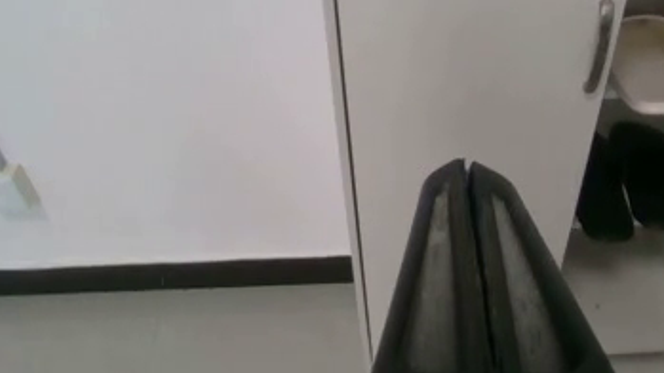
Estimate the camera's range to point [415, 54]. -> 0.497 meters
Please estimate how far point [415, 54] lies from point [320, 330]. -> 0.637 meters
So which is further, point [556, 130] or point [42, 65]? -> Point [42, 65]
